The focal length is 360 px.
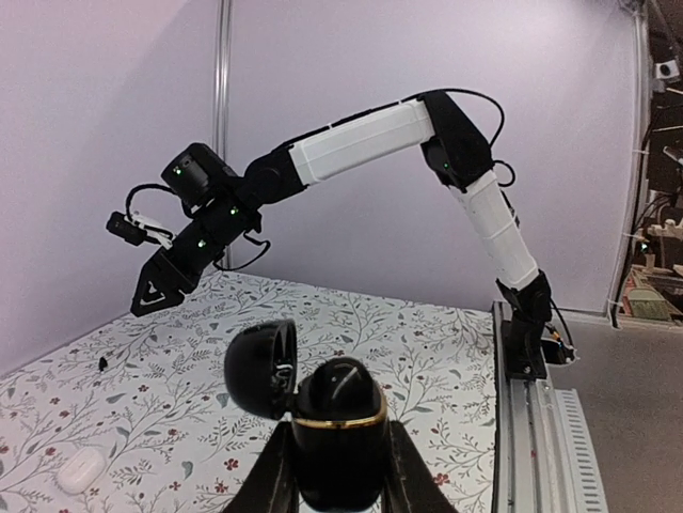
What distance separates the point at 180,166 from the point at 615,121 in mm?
819

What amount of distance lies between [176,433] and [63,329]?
0.375 meters

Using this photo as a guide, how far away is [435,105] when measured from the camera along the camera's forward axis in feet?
1.315

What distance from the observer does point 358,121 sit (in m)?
0.419

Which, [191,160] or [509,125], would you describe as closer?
[191,160]

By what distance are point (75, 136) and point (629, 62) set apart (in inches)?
44.55

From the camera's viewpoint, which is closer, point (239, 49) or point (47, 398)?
point (47, 398)

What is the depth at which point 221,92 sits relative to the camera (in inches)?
34.99

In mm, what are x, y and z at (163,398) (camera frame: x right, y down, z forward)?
(-241, 202, 436)

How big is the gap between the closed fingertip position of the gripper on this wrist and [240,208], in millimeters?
364

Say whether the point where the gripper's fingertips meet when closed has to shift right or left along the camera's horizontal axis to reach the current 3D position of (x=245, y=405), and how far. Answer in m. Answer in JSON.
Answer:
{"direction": "left", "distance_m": 0.020}

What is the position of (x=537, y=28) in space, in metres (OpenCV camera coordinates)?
(0.426, -0.477, 0.598)

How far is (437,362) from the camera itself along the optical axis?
0.554m

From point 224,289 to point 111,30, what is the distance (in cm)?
63.3

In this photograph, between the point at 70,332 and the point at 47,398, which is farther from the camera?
the point at 70,332

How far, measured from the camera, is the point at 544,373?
486 mm

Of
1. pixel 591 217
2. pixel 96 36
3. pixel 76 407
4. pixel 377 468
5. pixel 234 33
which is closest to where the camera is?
pixel 377 468

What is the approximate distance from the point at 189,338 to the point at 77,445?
0.975 feet

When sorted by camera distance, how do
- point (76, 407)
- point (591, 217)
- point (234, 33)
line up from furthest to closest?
point (234, 33), point (591, 217), point (76, 407)

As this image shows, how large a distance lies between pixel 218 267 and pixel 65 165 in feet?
1.560

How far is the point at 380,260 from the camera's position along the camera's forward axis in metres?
0.861

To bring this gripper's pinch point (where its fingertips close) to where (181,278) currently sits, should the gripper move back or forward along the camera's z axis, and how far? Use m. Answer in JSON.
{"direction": "forward", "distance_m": 0.317}

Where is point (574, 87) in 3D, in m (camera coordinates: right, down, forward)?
(0.499, -0.347, 0.604)

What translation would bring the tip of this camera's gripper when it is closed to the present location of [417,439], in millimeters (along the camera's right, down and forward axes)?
(94, 172, 294)

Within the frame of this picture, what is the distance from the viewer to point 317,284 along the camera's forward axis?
940mm

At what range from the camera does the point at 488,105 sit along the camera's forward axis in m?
0.686

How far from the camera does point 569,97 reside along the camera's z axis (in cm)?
61.5
